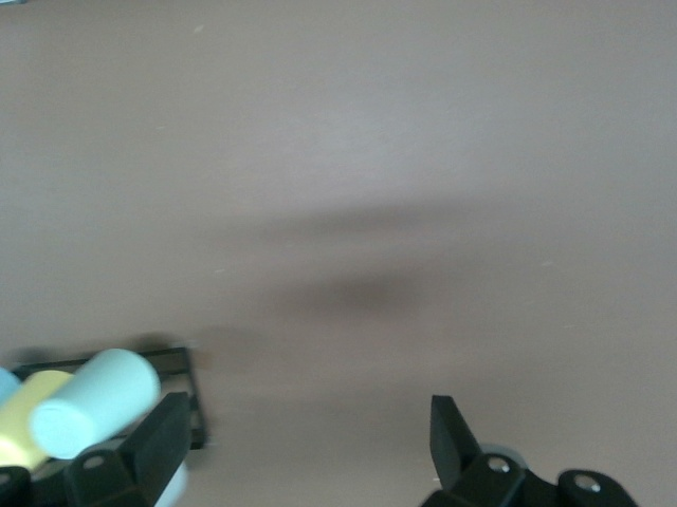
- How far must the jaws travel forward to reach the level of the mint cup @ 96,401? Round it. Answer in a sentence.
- The mint cup @ 96,401 lies ahead of the gripper tips, along the gripper axis, by 18 cm.
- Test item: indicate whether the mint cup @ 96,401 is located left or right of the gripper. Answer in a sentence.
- To bring the tool in line with the mint cup @ 96,401, nudge it left.
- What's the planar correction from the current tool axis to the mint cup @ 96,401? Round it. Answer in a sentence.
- To center the mint cup @ 96,401 on the tool axis, the gripper moves 20 cm to the left and 9 cm down.
